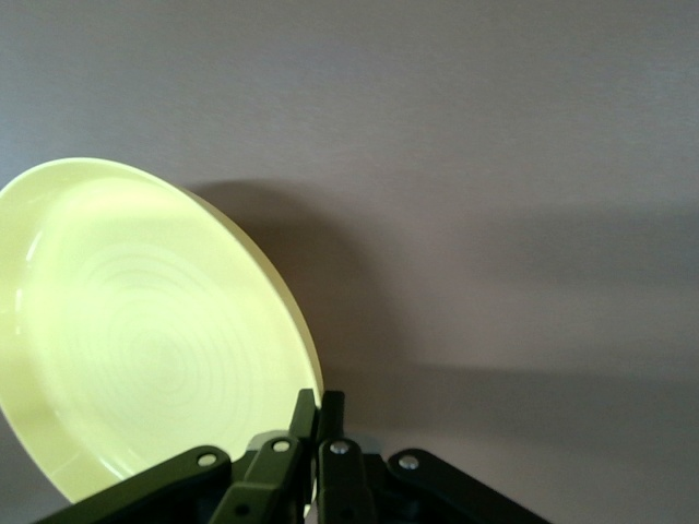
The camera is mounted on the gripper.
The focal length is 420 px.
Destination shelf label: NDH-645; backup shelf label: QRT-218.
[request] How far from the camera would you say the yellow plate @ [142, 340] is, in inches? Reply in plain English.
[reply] 7.9 inches or so.
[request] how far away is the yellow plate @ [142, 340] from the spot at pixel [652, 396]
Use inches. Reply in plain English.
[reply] The distance is about 9.0 inches.
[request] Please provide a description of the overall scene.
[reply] A pale yellow-green round dish is seen at the left, in front of a plain grey surface on which shadows fall. The black jaws of a gripper, fitted with visible screws, extend from the bottom edge and meet at the rim of the dish.
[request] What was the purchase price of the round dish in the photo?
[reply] The price of the dish cannot be determined from the photo.
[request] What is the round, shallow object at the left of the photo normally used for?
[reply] It is normally used for holding or serving food.
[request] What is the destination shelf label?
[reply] The destination shelf label is NDH-645.
